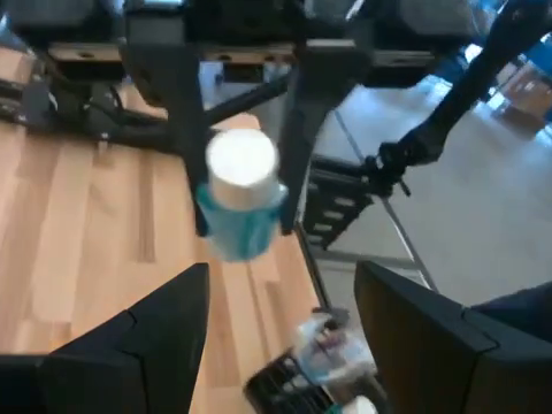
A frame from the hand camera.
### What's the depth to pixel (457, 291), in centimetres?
approx. 218.6 cm

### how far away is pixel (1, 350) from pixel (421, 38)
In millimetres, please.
approx. 402 mm

